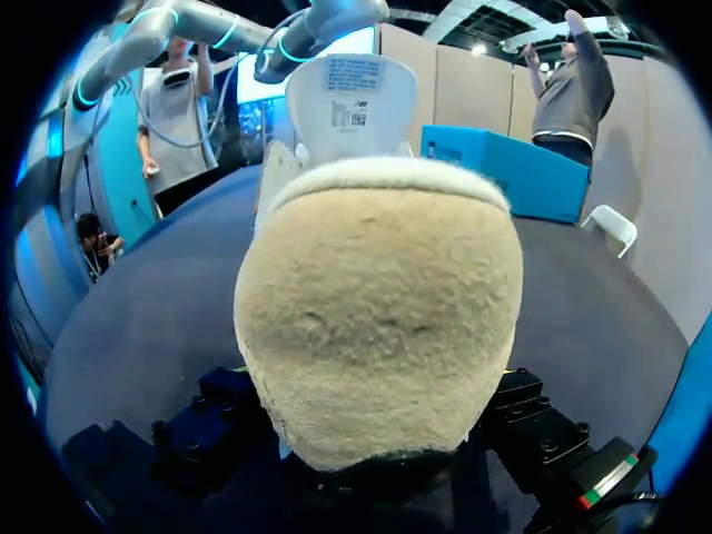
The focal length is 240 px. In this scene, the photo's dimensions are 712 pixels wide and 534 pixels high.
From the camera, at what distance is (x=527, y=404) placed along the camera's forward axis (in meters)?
0.057

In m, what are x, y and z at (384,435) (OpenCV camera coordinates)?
(0.003, 0.041, 0.049)

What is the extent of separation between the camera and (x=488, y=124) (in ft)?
5.736

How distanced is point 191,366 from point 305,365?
0.137 meters

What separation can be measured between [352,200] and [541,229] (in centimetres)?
41.9

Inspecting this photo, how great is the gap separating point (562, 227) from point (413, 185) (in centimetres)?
49.7

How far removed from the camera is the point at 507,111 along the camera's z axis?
1640 mm

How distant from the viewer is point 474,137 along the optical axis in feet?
1.050

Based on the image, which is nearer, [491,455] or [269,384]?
[269,384]

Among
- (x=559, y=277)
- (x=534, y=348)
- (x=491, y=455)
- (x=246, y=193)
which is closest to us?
(x=491, y=455)

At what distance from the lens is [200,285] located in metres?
0.190

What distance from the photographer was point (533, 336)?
148 millimetres

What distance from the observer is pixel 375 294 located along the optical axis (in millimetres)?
45

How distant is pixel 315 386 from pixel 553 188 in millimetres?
506

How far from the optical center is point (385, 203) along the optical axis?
0.150 ft

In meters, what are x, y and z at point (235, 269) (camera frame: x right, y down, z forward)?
(-0.140, -0.004, 0.212)

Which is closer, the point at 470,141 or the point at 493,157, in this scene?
the point at 493,157

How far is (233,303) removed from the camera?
17.4 cm

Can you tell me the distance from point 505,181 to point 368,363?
1.315ft

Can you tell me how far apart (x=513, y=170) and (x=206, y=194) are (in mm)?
702

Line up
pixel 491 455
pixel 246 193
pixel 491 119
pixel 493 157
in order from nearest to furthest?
pixel 491 455 → pixel 493 157 → pixel 246 193 → pixel 491 119

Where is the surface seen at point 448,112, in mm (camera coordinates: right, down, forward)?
(724, -1505, 1731)

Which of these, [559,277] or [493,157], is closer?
[559,277]
